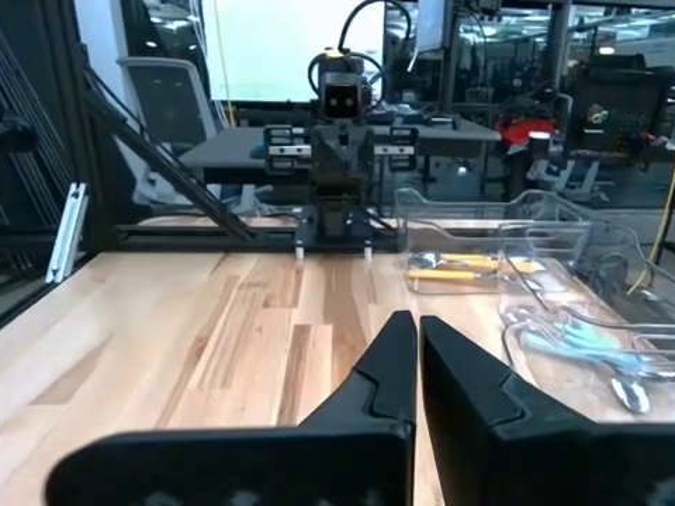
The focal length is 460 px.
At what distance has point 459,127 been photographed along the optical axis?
1.151 m

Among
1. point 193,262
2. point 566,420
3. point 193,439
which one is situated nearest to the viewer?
point 193,439

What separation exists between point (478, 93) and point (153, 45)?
8.159ft

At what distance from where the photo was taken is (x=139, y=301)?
0.589 m

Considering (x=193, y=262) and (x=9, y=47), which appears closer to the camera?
(x=193, y=262)

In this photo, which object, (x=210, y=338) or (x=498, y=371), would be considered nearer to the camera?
(x=498, y=371)

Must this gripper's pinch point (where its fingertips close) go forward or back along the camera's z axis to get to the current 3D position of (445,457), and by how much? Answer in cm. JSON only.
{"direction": "back", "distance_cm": 2.7}

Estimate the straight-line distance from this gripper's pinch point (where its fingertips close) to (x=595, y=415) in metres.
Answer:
0.365

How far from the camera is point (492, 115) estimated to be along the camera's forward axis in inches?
109.36

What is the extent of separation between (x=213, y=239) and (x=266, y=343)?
30.1 cm

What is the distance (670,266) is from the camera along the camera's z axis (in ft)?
9.093

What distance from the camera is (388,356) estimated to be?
8.0cm

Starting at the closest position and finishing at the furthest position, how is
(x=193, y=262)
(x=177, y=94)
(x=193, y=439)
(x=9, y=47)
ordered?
(x=193, y=439) < (x=193, y=262) < (x=177, y=94) < (x=9, y=47)

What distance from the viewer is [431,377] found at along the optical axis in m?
0.088

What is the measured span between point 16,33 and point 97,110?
100.60 inches

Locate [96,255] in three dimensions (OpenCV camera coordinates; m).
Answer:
(-0.366, 0.003, 0.730)

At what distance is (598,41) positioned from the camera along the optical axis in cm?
329.9

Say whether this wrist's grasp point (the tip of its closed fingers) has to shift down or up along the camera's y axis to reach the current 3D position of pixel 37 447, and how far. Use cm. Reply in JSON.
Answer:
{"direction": "down", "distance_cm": 13.1}

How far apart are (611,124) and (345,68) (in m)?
2.022

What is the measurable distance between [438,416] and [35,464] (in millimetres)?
382

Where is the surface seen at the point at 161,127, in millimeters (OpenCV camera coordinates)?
(-865, -623, 2332)

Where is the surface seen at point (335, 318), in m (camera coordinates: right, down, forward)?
(-0.001, 0.078, 0.547)

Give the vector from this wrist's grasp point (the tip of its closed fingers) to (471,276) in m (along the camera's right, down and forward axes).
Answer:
(0.168, 0.015, 0.518)

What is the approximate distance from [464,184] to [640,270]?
312.8 cm

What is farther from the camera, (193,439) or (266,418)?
(266,418)

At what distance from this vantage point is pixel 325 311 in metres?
0.562

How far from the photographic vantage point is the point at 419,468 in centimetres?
33.7
